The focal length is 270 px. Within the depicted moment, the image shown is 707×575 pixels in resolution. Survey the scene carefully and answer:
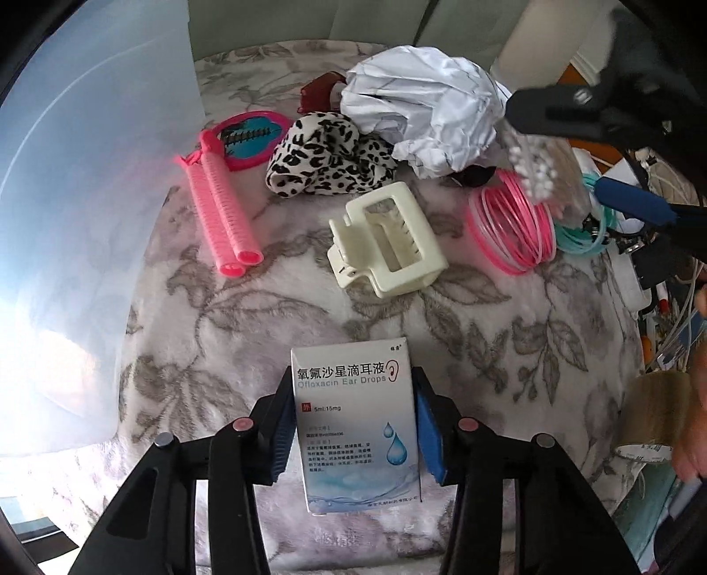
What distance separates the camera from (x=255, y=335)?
0.126 m

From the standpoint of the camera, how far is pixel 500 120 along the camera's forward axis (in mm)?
86

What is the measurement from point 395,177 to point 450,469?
0.536ft

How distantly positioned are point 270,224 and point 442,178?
0.121m

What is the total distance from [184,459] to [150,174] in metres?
0.206

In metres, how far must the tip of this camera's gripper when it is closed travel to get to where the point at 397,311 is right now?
0.040

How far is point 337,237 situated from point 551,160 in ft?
0.322

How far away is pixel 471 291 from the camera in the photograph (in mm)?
145

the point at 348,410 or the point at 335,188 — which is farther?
the point at 335,188

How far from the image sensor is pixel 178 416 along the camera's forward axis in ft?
0.359

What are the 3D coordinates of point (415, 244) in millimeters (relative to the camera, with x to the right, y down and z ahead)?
(29, -27, 120)

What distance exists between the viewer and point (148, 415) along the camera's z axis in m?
0.106

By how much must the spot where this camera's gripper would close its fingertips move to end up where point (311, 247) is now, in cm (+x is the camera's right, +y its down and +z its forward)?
(-2.1, -6.5, 1.3)

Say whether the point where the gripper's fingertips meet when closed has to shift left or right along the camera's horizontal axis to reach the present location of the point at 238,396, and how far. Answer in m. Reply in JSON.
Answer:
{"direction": "left", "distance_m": 0.054}

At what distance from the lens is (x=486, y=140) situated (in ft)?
0.295

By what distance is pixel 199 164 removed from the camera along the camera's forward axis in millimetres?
134

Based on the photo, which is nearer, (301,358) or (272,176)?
(301,358)

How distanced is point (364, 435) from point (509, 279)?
0.128m

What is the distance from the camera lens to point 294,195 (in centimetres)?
14.2

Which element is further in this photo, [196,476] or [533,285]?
[533,285]

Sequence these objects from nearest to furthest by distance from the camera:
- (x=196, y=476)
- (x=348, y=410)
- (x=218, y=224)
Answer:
(x=196, y=476) < (x=348, y=410) < (x=218, y=224)

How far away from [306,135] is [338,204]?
1.87 inches

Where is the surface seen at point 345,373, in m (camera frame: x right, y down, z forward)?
(-0.002, 0.026, 0.098)

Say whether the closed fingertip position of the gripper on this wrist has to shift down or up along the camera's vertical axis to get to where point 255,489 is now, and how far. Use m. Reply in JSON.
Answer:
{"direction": "down", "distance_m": 0.056}

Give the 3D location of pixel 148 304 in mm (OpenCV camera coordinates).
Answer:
(-115, 1, 123)

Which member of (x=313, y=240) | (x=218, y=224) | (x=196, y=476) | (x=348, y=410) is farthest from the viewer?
(x=313, y=240)

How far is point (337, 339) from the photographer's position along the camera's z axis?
5.12 inches
